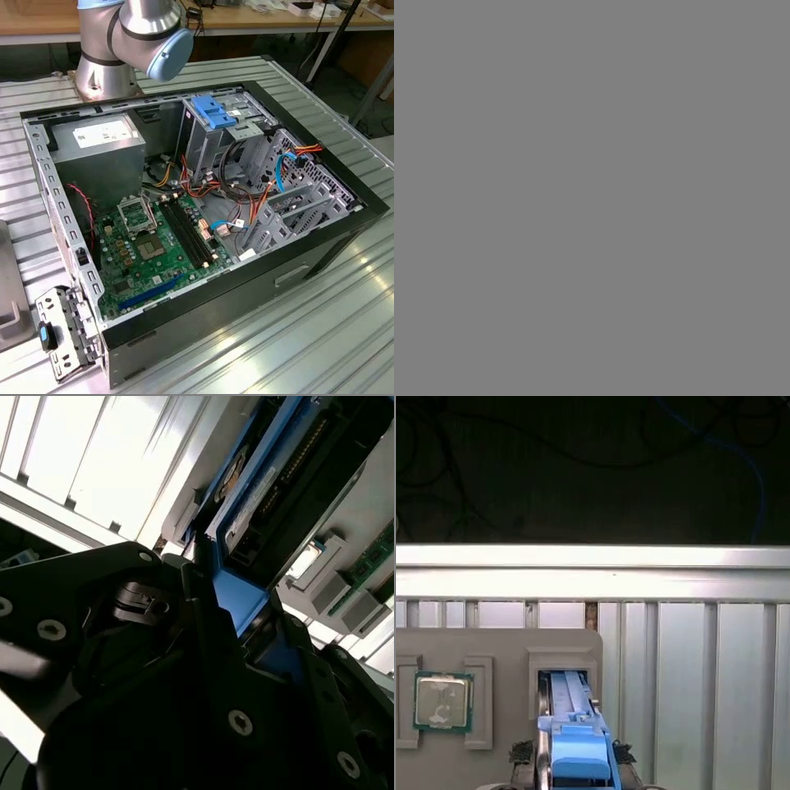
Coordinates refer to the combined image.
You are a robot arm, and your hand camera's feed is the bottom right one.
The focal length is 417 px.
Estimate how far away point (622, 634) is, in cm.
27.8
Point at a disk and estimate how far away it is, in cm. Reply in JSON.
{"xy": [577, 788], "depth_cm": 12.4}
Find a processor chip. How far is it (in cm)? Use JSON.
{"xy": [441, 702], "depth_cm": 26.0}
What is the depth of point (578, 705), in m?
0.178
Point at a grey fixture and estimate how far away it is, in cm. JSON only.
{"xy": [515, 647], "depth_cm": 27.0}
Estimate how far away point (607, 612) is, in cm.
27.7
